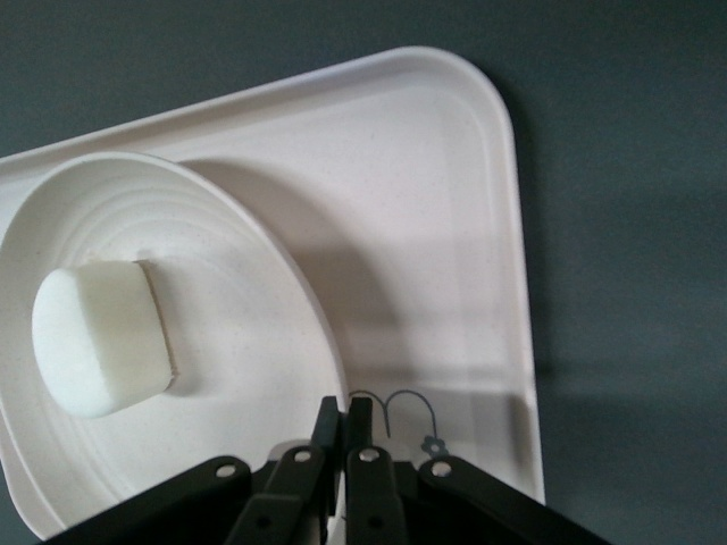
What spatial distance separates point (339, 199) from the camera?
16.6cm

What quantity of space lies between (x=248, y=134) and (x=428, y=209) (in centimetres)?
7.9

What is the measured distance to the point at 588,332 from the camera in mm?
147

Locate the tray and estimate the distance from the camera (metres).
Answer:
[454, 227], 0.153 metres

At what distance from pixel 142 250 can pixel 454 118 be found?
5.51 inches

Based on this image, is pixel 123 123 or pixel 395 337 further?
pixel 123 123

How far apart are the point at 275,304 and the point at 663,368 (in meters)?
0.139

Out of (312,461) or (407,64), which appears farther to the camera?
(407,64)

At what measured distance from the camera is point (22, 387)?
0.205 metres

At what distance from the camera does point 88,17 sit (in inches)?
7.60

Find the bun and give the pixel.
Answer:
(98, 337)

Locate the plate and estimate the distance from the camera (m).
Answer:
(261, 329), 0.182 m

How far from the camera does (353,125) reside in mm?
159

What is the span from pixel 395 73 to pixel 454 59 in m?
0.020

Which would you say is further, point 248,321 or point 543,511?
point 248,321

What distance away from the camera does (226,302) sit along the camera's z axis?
18.4 cm

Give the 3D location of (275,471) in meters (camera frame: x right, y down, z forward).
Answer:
(-0.024, 0.052, 0.114)

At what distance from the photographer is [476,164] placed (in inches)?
5.76

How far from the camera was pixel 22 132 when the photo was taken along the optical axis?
0.219m

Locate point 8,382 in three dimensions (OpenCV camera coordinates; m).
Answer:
(-0.166, 0.050, 0.203)
